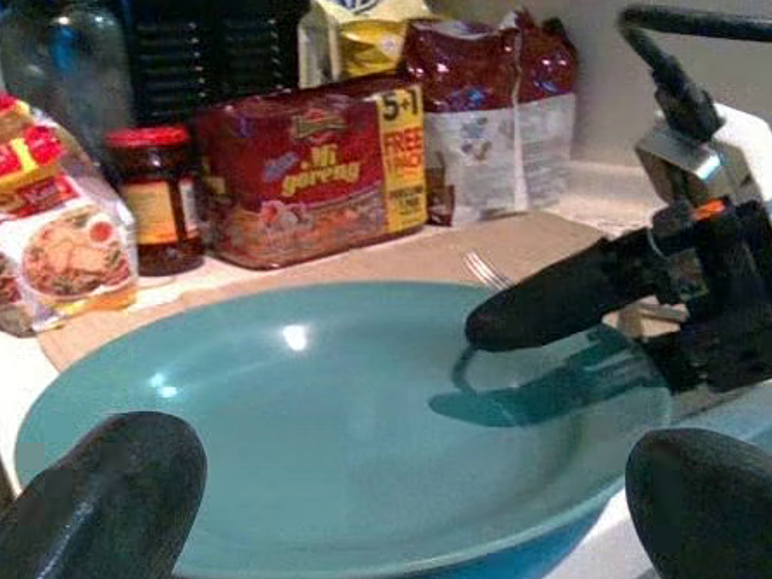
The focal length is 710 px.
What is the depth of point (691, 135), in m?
0.248
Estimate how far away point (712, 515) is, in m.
0.082
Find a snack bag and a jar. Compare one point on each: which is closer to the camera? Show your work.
Snack bag: pixel (35, 230), depth ≈ 42.1 cm
Jar: pixel (151, 158), depth ≈ 50.1 cm
Depths: 42.1 < 50.1
Closer: snack bag
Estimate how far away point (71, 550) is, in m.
0.067
